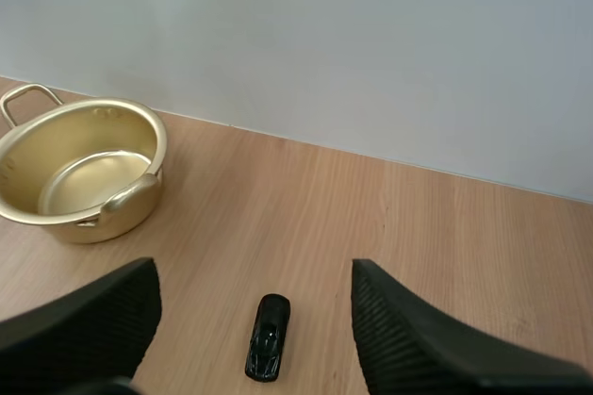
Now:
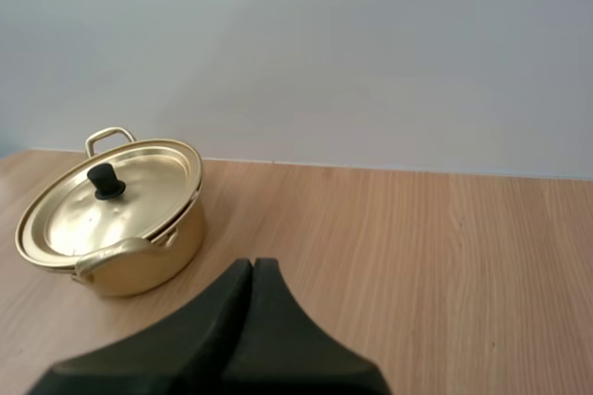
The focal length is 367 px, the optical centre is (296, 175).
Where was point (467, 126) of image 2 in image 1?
[406, 126]
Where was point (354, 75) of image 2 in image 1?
[319, 66]
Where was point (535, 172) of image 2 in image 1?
[452, 170]
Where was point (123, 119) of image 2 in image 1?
[75, 57]
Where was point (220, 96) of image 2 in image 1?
[185, 57]
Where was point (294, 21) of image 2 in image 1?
[271, 5]
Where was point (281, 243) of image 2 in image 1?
[234, 208]
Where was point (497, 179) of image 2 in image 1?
[422, 171]
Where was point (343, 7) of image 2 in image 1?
[319, 4]
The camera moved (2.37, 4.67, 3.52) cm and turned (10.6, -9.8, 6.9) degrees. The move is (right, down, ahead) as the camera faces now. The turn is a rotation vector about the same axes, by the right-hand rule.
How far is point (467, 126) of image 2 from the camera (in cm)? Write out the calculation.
In image 1: (406, 126)
Lens distortion: small
Without the rotation = (406, 126) rotated by (-10.6, 9.8, -6.9) degrees = (474, 176)
Disparity in y = 176 − 126 = 50 px
Pixels from centre = 176 − 175 = 1 px
Depth = (focal length × move down − pixels from centre × move ahead) / disparity = (367 × 4.67 − 1 × 3.52) / 50 = (1713.89 − 3.52) / 50 = 1710.37 / 50 = 34.2 cm
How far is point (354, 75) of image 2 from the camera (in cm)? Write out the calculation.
In image 1: (319, 66)
Lens distortion: small
Without the rotation = (319, 66) rotated by (-10.6, 9.8, -6.9) degrees = (372, 130)
Disparity in y = 130 − 75 = 55 px
Pixels from centre = 130 − 175 = -45 px
Depth = (focal length × move down − pixels from centre × move ahead) / disparity = (367 × 4.67 − (-45) × 3.52) / 55 = (1713.89 − (-158.4)) / 55 = 1872.29 / 55 = 34.0 cm
